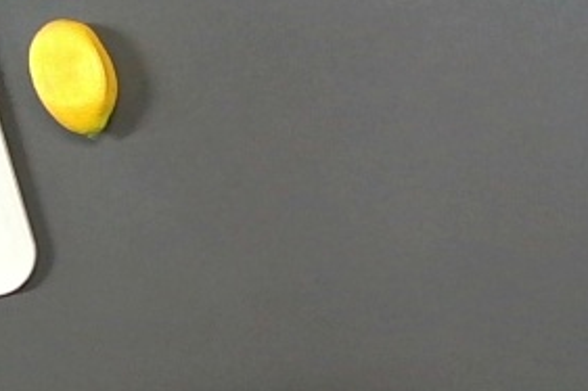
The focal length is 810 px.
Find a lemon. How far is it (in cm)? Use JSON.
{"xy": [74, 78], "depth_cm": 57.6}
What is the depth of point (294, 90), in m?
0.616
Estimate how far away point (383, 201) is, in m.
0.630
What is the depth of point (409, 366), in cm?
65.2
